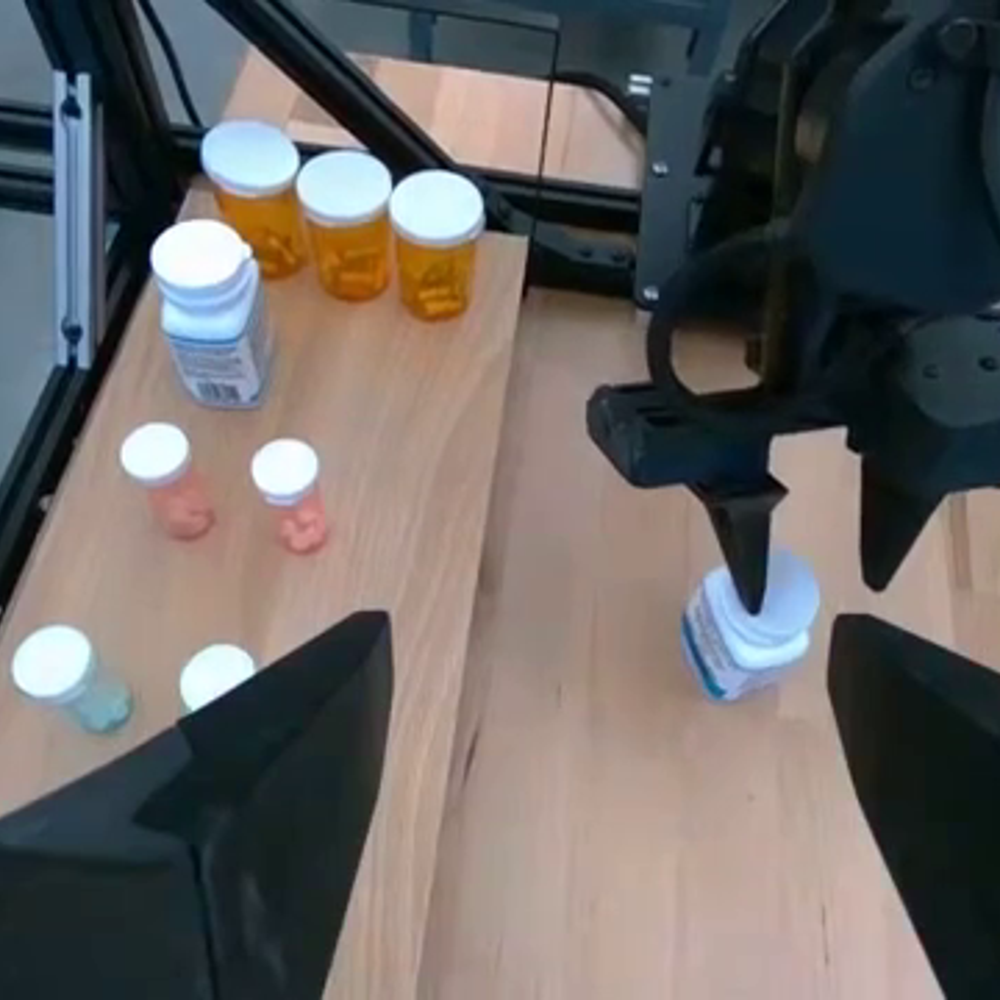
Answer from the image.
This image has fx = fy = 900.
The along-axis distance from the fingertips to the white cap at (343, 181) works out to 360 mm.
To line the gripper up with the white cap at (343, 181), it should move 98 mm left and 43 mm up.
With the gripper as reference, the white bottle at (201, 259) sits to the left.
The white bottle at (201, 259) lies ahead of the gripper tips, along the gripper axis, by 289 mm.
